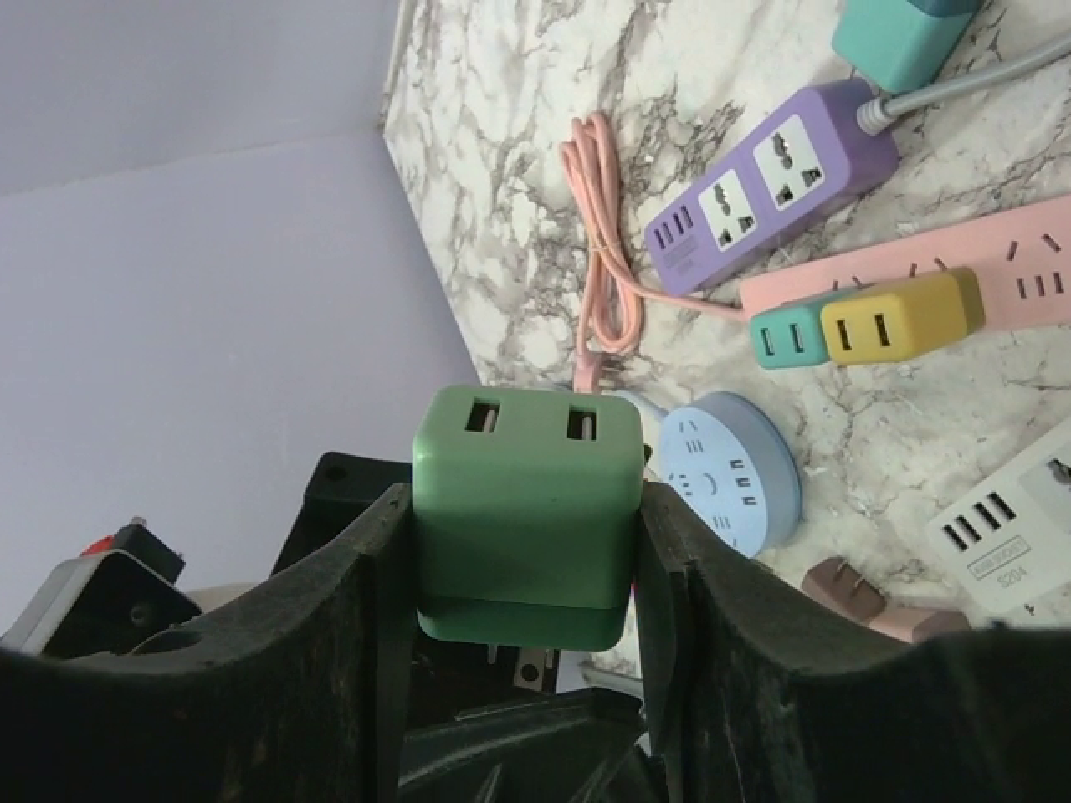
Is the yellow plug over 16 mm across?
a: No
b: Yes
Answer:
b
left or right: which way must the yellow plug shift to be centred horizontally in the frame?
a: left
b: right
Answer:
a
